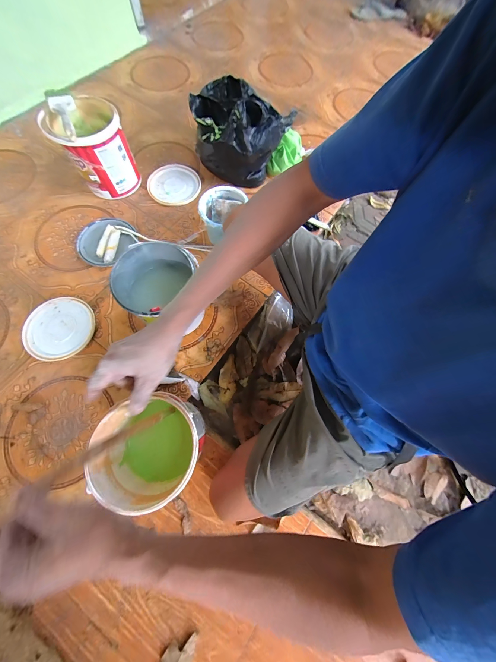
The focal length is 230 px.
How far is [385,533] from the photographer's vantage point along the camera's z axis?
549mm

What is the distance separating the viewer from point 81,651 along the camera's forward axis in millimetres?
441

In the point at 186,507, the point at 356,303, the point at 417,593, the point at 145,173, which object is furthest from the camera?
the point at 145,173

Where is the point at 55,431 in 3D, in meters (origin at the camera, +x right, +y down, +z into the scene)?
(-0.469, 0.244, 0.555)

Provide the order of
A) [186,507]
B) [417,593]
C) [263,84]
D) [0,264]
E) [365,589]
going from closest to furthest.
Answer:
1. [417,593]
2. [365,589]
3. [186,507]
4. [0,264]
5. [263,84]

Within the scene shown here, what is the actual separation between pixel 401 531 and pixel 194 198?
113.2cm

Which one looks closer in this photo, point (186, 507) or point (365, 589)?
point (365, 589)

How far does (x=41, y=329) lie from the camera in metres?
0.625

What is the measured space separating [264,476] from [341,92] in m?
1.527

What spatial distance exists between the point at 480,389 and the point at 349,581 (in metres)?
0.190

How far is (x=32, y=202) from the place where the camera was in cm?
76.7

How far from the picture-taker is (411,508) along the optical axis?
0.568 metres

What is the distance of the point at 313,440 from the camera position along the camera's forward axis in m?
0.390

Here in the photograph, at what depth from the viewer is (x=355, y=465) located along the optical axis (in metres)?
0.375

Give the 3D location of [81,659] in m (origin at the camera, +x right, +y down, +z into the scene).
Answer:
(-0.320, 0.630, 0.437)

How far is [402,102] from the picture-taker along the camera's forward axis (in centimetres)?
18.8

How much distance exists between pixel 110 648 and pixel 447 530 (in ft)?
2.257

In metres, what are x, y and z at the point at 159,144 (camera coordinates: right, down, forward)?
(-0.342, -0.723, 0.882)

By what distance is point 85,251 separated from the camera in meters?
0.697

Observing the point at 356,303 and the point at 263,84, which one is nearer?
the point at 356,303

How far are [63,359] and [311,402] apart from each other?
2.081 feet

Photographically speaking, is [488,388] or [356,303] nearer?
[488,388]

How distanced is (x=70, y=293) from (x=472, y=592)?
34.53 inches
